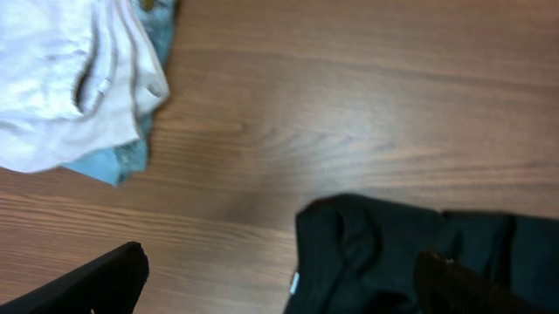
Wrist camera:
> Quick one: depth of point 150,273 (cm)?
Close to 34.9 cm.
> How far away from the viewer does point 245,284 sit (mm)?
Depth: 349 mm.
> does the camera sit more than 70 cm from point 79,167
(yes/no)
No
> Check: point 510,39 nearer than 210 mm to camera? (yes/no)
No
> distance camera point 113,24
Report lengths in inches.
Its depth is about 10.2 in.
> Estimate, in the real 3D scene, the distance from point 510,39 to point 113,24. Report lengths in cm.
That's roughly 44.2 cm.
